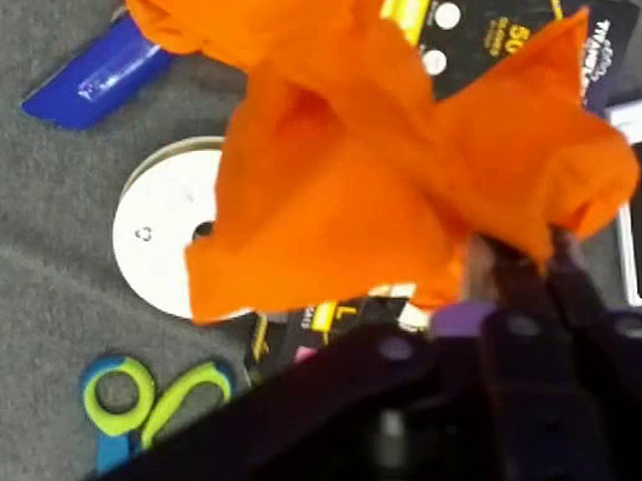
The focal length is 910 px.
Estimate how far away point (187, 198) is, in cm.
46.6
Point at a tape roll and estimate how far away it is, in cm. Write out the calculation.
Position in the image: (166, 198)
Opposite edges: (145, 300), (182, 141)
Apparent size = √((182 − 145)² + (300 − 141)²) = 163 px
Actual size ≈ 8.9 cm
Distance from the camera = focal length × actual size ÷ apparent size = 910 × 8.9 ÷ 163 = 49.7 cm
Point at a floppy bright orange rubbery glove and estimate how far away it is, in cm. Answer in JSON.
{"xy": [370, 173], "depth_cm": 16.3}
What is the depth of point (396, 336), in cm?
12.2
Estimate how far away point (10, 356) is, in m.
0.51
